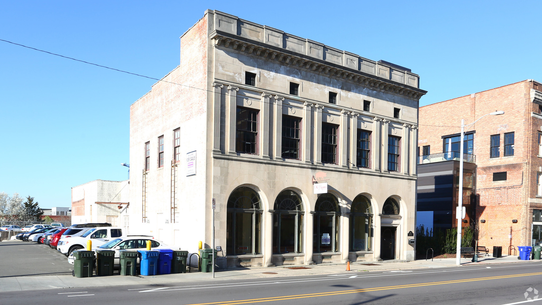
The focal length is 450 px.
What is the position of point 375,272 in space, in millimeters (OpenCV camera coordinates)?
(5480, 6272, 23609)

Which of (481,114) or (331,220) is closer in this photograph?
(331,220)

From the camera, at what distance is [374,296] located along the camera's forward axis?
14.3 meters

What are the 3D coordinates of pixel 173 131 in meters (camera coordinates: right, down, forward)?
(-5.88, -1.26, 27.03)

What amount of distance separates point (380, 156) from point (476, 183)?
670 inches

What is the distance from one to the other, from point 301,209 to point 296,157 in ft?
9.93

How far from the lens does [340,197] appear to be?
2753cm

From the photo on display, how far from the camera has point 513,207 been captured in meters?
39.2

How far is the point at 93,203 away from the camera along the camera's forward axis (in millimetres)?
56531

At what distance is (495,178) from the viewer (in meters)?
40.8

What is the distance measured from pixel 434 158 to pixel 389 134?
12502 millimetres

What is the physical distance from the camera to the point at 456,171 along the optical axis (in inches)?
1553

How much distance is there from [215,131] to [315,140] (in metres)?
6.72

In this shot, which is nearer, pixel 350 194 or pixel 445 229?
pixel 350 194

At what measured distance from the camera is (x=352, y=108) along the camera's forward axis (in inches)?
1123

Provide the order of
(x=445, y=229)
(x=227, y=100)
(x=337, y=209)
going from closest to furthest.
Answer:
(x=227, y=100)
(x=337, y=209)
(x=445, y=229)

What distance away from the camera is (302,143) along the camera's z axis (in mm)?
26125

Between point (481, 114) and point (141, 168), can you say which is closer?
point (141, 168)

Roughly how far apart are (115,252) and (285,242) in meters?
9.35

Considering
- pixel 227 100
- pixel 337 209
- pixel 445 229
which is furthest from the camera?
pixel 445 229

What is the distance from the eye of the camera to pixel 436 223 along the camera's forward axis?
131ft

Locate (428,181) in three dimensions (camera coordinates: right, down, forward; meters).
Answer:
(14.52, 2.67, 41.50)

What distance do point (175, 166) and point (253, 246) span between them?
6.73 m
